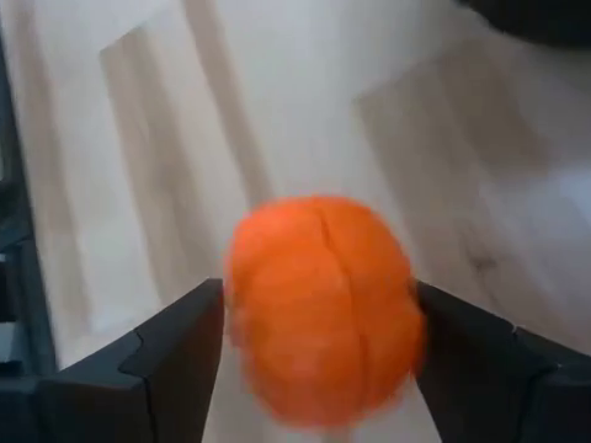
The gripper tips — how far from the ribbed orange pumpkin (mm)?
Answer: Measured at the fingertips, my distance to the ribbed orange pumpkin is 27 mm.
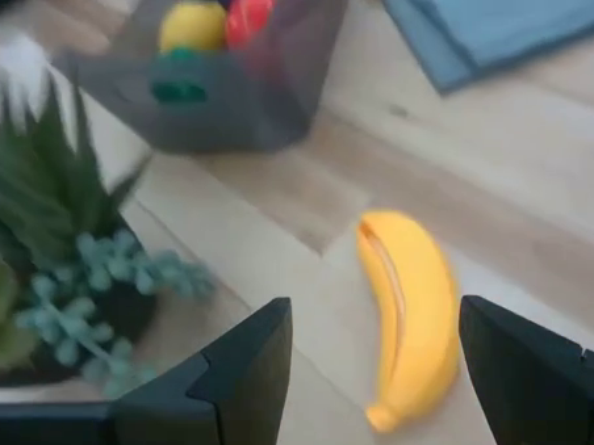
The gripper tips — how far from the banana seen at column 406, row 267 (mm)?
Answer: Measured at the fingertips, my distance to the banana is 75 mm.
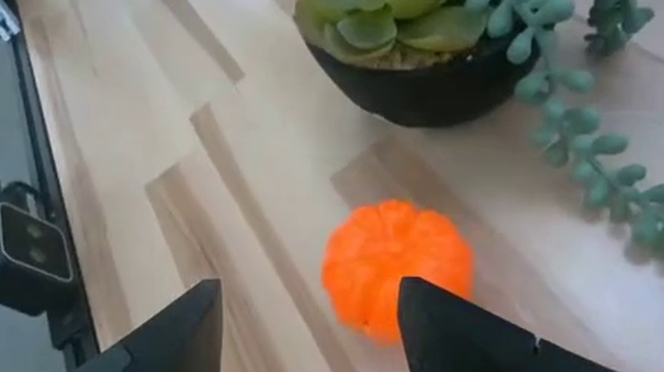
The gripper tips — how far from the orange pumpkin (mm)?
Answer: Measured at the fingertips, my distance to the orange pumpkin is 68 mm.
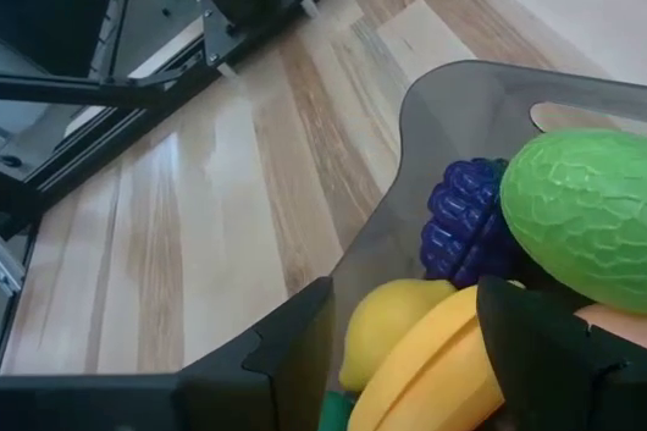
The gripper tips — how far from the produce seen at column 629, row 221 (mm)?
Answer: Measured at the fingertips, my distance to the produce seen at column 629, row 221 is 61 mm.
